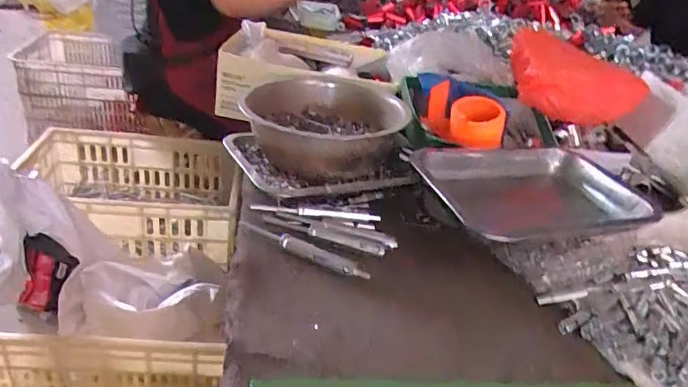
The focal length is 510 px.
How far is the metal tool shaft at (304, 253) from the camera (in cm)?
55.3
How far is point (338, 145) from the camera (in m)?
0.682
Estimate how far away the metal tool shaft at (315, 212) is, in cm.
62.0
